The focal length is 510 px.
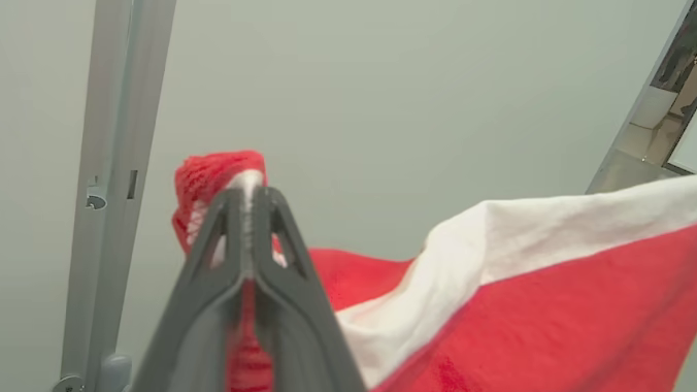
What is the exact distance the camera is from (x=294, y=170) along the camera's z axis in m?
0.614

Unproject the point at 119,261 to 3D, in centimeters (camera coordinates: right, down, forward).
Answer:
(-24.9, 7.3, 51.4)

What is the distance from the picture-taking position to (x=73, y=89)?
393mm

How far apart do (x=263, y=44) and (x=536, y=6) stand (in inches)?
16.81

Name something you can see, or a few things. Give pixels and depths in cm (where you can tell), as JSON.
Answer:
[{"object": "metal post", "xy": [118, 80], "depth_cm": 41.7}, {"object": "red garment", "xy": [499, 380]}]

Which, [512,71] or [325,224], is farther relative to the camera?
[512,71]

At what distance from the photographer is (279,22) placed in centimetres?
50.4

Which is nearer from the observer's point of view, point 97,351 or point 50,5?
point 50,5

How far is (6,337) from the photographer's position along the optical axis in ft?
1.507

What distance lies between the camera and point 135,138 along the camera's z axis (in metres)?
0.458

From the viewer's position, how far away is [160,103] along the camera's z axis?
459 mm

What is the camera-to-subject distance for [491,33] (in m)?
0.713

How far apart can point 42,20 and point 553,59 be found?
0.723 metres

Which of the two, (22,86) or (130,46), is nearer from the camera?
(22,86)

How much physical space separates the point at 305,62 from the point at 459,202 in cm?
40.9

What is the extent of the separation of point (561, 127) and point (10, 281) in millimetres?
866

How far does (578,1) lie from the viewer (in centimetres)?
79.5

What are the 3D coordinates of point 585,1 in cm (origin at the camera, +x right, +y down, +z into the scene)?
(34.1, -28.7, 80.6)
